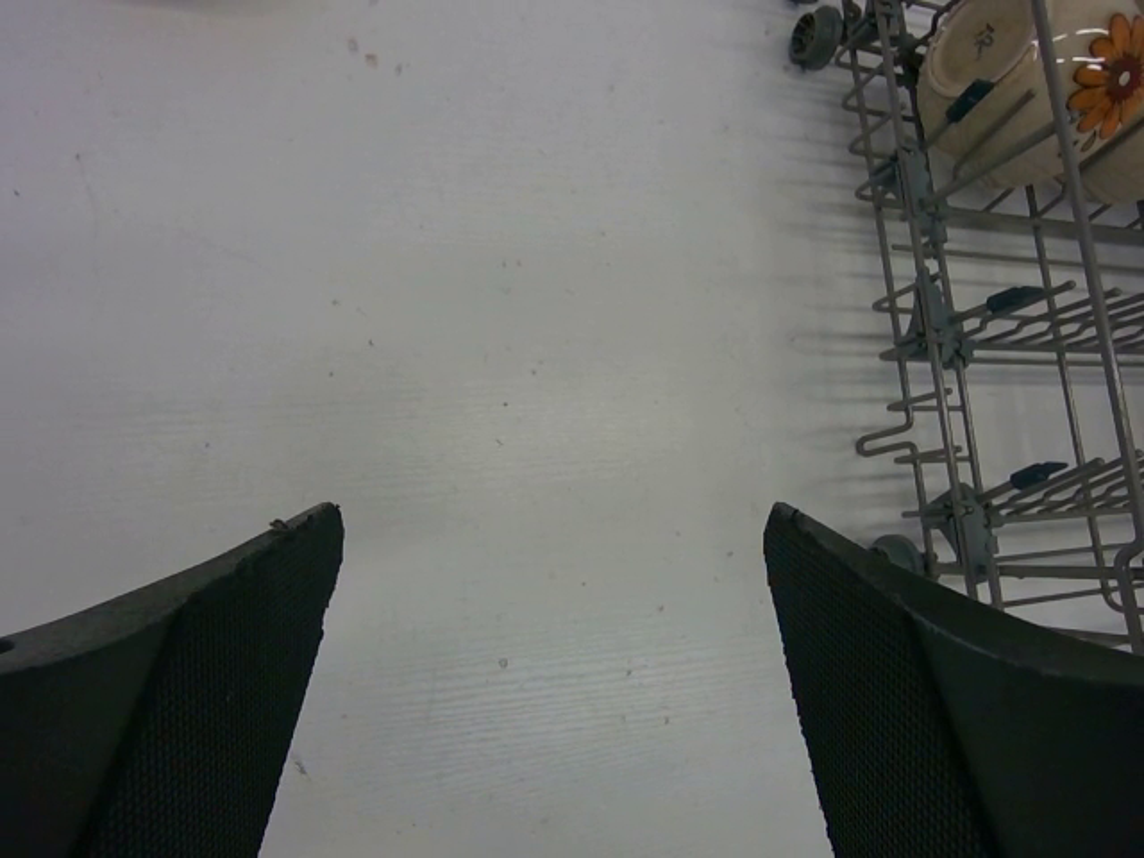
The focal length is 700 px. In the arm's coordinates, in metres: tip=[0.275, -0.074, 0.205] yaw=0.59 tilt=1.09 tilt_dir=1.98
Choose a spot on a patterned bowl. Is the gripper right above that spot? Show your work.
Patterned bowl: at (987, 40)
Spot straight below the gripper: (432, 571)
Gap right in the picture ≈ 0.255 m
Gap up in the picture ≈ 0.266 m
Picture right, in the arm's axes = (cos(yaw), sin(yaw)) = (cos(0.59), sin(0.59)) = (0.831, 0.556)
Picture up, in the arm's axes = (-sin(yaw), cos(yaw)) = (-0.556, 0.831)
Move = gap right × picture right + gap up × picture up = 0.255 × (0.831, 0.556) + 0.266 × (-0.556, 0.831) = (0.064, 0.363) m
Goal = tip + move = (0.275, -0.074) + (0.064, 0.363) = (0.339, 0.289) m
Length of the move = √(0.064² + 0.363²) = 0.369 m
Lined up (within 0.02 m)? 0.369 ≥ 0.02, so no
